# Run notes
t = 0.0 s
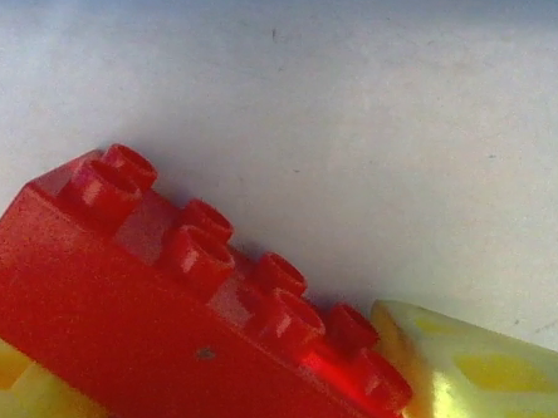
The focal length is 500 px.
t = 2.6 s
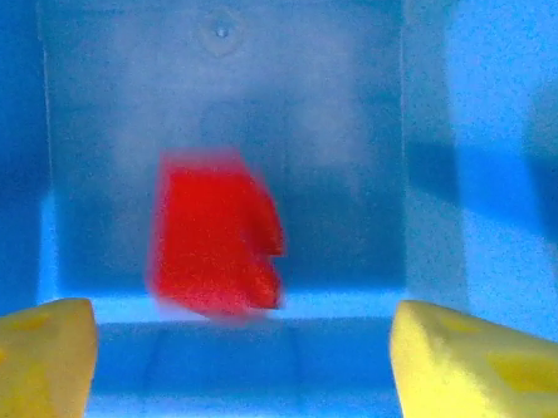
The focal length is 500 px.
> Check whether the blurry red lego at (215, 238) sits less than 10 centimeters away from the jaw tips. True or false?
true
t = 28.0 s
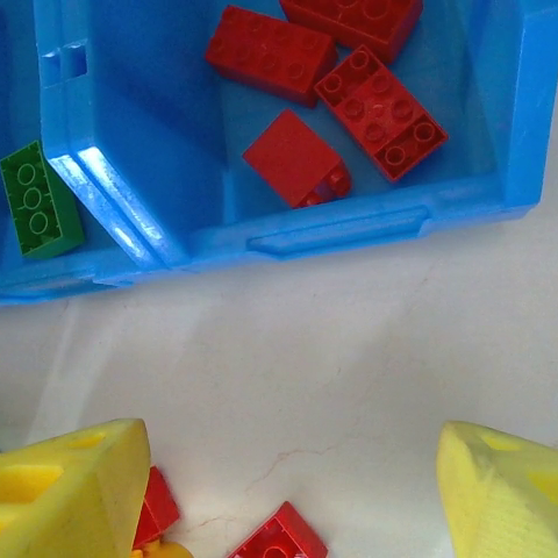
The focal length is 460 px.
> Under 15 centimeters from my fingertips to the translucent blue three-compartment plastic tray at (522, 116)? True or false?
true
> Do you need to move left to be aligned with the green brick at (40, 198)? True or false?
true
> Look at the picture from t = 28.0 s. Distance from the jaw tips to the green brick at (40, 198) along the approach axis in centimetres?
19
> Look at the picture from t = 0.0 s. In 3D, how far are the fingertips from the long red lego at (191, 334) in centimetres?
3
